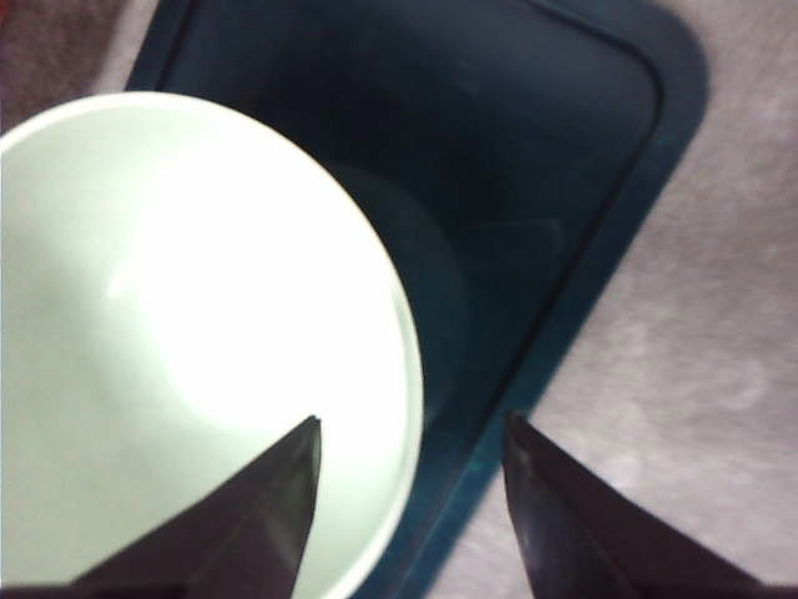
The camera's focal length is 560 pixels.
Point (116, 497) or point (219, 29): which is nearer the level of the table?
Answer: point (219, 29)
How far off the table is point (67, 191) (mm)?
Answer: approx. 48 mm
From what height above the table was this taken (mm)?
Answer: approx. 173 mm
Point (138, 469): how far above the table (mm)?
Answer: approx. 21 mm
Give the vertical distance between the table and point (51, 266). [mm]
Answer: approx. 41 mm
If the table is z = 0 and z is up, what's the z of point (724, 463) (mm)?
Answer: approx. 0 mm
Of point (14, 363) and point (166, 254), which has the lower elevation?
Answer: point (166, 254)
